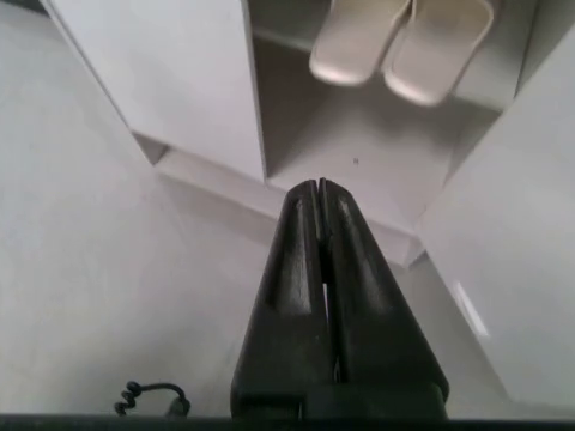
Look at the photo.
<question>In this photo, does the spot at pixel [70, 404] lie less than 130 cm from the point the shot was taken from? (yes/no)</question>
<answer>yes</answer>
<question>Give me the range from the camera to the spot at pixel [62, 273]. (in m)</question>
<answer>0.710</answer>
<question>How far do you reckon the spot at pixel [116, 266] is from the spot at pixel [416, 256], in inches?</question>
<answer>21.3</answer>
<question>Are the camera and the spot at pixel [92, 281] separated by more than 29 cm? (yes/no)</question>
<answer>yes</answer>
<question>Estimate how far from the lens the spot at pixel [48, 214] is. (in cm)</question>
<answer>76.8</answer>
